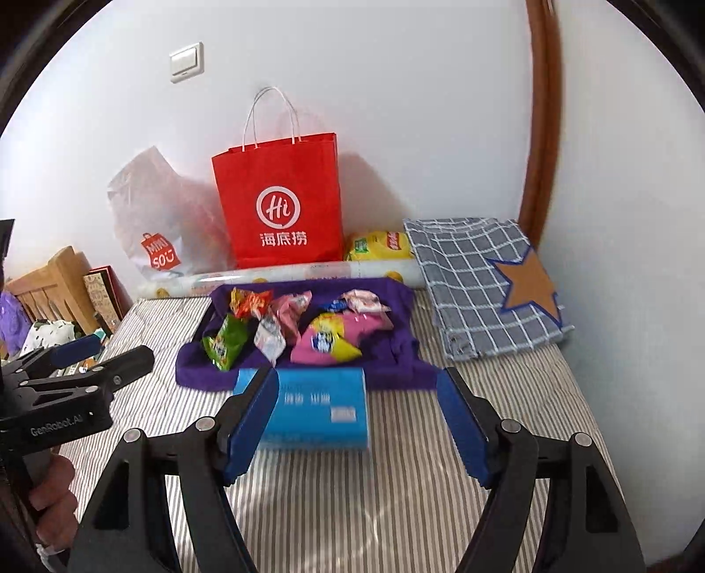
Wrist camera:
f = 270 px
Operator: Say the depth of the blue box. No need to be exact.
Robot: 26 centimeters.
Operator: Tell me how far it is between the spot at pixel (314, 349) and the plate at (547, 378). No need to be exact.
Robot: Not in frame.
